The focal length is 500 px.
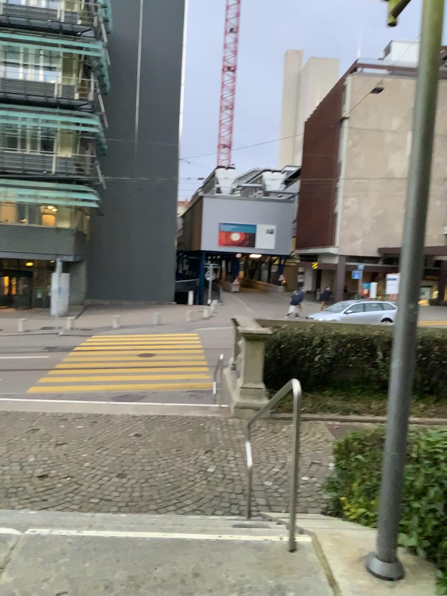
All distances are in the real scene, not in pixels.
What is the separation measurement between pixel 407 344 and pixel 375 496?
177cm

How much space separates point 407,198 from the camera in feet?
8.38

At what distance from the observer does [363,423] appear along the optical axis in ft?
14.8

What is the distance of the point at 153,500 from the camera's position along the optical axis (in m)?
4.35

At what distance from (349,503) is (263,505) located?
3.69ft

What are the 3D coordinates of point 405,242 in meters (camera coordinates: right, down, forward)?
(0.94, -0.25, 2.56)

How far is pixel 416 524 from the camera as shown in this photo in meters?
3.01

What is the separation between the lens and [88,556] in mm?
2658

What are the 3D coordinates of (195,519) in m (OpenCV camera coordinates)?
(-0.18, 1.48, 3.21)

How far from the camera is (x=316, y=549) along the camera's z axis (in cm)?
287

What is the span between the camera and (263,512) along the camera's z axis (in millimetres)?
4625

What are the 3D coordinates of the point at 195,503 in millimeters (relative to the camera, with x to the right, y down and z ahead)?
(-246, 1923, 4504)

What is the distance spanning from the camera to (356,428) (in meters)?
4.51

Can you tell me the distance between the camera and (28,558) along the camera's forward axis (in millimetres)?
2605
